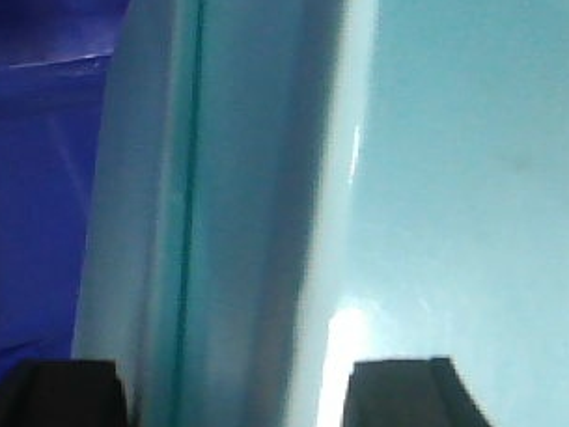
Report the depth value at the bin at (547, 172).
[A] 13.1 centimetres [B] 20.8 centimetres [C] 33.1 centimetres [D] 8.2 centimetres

[B]

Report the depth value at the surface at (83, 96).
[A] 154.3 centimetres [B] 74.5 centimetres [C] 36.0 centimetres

[C]

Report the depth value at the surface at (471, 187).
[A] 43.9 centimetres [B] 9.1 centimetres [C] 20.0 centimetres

[C]

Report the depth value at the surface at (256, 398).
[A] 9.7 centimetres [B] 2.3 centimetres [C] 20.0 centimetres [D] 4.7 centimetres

[A]

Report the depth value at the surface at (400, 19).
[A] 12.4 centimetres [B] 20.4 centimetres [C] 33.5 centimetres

[B]

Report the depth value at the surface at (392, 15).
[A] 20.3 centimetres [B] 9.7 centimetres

[A]

